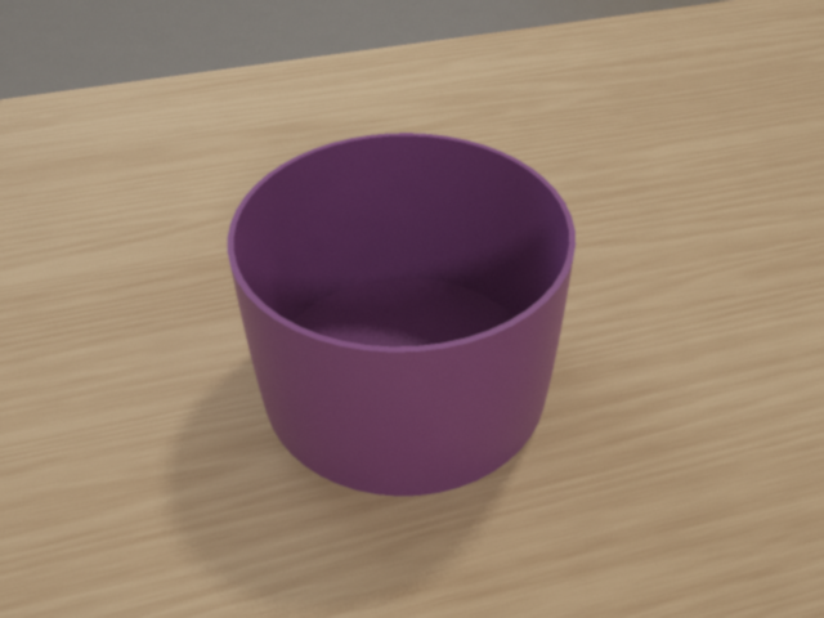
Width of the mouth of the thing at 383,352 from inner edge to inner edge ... 11.4 centimetres
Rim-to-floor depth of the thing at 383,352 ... 7.3 centimetres
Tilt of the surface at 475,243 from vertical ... 2°
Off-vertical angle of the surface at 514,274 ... 2°
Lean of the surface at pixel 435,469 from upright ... 3°
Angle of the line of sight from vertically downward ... 46°
